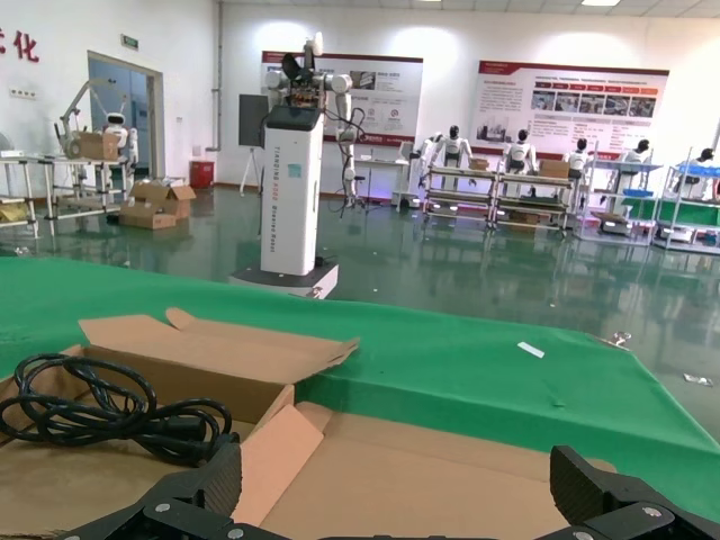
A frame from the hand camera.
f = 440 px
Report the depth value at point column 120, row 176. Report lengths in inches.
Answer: Approx. 208.7 inches
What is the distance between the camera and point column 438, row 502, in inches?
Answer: Approx. 14.2 inches
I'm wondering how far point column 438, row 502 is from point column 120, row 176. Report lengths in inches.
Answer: Approx. 233.5 inches
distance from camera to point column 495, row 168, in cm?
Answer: Approx. 617.5 centimetres
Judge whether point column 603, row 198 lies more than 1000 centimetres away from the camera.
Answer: No
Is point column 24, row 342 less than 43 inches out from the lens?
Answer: Yes
